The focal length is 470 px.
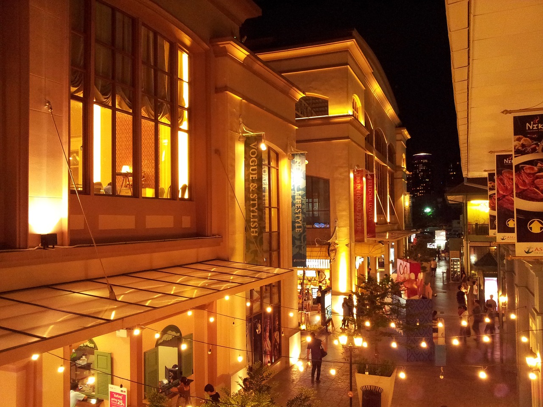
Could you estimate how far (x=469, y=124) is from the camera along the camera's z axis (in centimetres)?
1266

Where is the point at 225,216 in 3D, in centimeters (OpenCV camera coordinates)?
(-128, 36, 1305)

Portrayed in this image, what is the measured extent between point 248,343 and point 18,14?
416 inches

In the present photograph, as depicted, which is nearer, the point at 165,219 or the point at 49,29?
the point at 49,29

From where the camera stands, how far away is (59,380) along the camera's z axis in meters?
8.52

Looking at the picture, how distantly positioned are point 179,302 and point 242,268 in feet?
14.0

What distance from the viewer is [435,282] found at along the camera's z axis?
38.1 metres

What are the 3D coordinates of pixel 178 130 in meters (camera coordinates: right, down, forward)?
(-2.47, -1.94, 12.34)

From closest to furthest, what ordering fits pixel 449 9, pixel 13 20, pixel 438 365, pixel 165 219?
pixel 449 9 < pixel 13 20 < pixel 165 219 < pixel 438 365

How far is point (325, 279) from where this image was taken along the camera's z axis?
24578 millimetres

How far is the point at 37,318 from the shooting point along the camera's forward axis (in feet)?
20.9

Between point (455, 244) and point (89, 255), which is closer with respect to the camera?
point (89, 255)

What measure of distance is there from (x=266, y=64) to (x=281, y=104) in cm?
240

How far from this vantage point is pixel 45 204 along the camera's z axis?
8.06 m

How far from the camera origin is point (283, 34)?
27.3 m

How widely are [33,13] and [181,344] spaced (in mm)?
8521

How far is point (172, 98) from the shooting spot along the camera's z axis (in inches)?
478

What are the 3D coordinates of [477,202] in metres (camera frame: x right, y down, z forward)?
(16.04, -0.08, 36.28)

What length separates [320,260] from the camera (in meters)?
24.8

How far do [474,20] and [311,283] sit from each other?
19.4 m

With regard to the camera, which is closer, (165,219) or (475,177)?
(165,219)

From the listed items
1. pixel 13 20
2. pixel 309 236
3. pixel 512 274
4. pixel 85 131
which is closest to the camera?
pixel 13 20

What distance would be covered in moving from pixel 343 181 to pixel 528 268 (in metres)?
13.5
